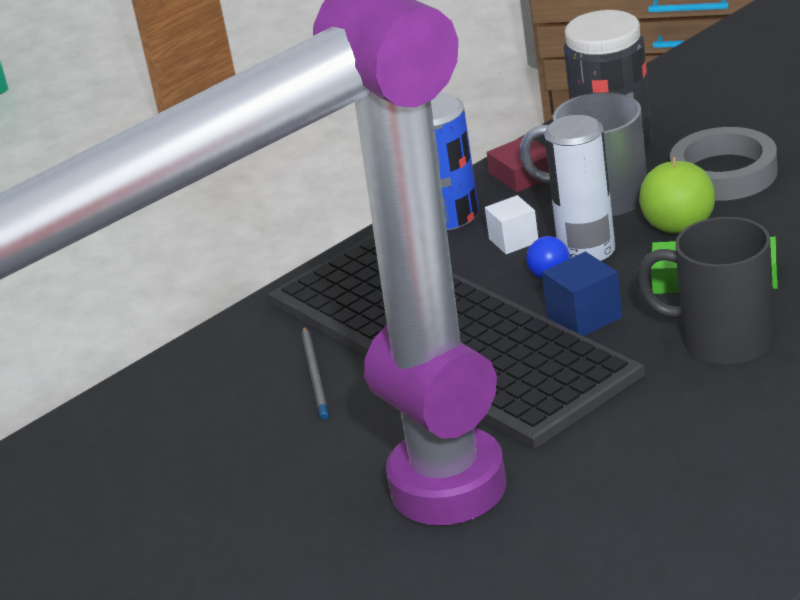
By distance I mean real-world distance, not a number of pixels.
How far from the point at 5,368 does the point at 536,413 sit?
6.892 feet

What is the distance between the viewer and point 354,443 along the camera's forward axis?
1.66 m

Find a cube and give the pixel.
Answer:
(582, 294)

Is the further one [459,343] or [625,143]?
[625,143]

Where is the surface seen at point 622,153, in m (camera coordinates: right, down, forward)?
(0.210, -0.138, 1.873)

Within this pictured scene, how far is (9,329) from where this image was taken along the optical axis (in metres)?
3.67

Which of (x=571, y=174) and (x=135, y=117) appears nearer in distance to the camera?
(x=571, y=174)

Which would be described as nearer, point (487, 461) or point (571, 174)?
point (487, 461)

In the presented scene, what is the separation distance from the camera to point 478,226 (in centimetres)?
192.5

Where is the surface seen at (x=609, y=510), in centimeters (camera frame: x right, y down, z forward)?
(16.2, 16.3, 153.7)

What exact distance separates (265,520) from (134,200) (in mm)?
341

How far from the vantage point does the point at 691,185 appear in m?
1.82

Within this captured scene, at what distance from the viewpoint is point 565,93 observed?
381.3 centimetres

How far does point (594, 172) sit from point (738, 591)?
48.0cm

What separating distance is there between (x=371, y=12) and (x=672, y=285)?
0.53m

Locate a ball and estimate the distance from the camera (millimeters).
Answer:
[546, 254], 1801 millimeters

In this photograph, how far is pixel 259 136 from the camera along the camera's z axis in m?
1.36

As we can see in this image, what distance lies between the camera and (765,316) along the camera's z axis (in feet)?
5.46

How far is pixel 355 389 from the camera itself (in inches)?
67.87
